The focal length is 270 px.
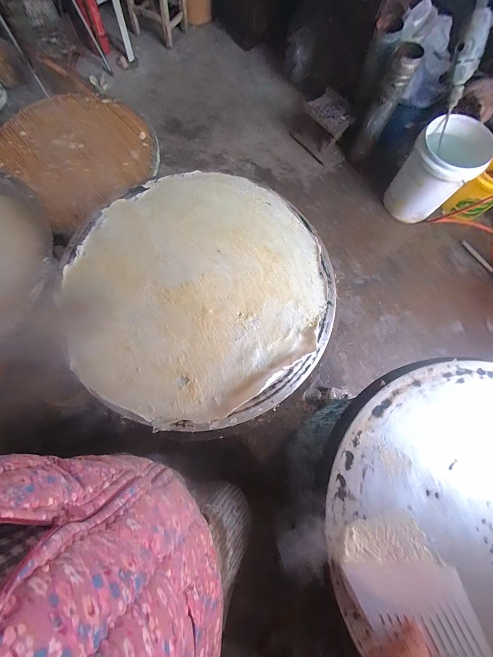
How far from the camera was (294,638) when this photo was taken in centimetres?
95.8

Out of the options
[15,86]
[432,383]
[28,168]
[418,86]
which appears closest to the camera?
[432,383]

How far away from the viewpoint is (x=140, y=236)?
634 mm

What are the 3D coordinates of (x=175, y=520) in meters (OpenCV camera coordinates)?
(-0.079, 0.211, 0.284)

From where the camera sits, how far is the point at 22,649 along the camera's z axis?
10.3 cm

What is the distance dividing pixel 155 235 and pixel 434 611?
860 millimetres

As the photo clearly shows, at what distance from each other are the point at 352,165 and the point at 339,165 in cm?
8.9

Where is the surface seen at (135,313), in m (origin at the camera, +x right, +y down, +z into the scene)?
(-0.248, -0.030, 0.583)

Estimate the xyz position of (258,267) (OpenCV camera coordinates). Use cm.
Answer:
(2.1, -13.6, 64.0)

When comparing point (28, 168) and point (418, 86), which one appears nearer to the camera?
point (28, 168)

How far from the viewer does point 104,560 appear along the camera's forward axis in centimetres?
17.9

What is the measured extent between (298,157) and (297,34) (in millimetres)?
727

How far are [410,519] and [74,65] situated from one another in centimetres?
274.5

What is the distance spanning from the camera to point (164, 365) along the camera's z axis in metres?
0.555

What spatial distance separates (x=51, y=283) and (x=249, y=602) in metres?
1.370

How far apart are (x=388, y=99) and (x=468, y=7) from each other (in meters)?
0.577

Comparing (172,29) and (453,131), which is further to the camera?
(172,29)

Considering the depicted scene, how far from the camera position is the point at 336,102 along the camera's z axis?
1.540m

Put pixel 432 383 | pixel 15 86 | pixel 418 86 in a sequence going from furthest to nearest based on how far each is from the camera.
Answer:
pixel 15 86, pixel 418 86, pixel 432 383

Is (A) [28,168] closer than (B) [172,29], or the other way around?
(A) [28,168]

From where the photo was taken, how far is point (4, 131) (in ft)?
3.116

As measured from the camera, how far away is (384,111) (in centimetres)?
145.1

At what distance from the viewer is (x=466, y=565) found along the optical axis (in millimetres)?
482
